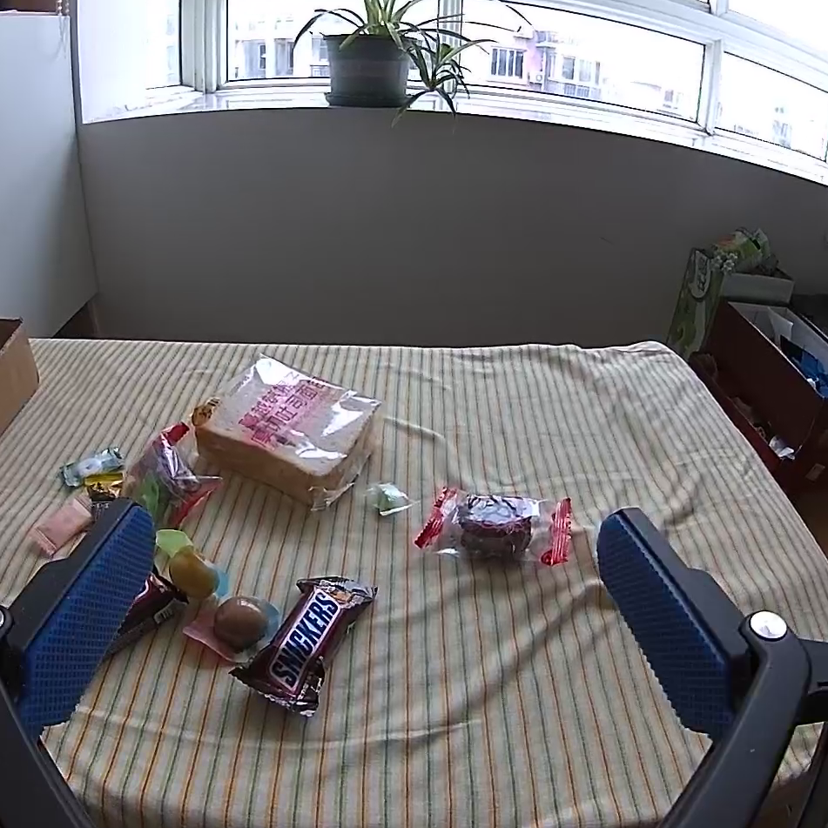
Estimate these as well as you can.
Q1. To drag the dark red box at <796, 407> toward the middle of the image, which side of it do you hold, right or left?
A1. left

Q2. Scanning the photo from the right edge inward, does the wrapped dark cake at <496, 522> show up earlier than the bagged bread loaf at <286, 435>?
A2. yes

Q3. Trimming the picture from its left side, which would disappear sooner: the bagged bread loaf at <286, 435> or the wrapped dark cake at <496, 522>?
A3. the bagged bread loaf

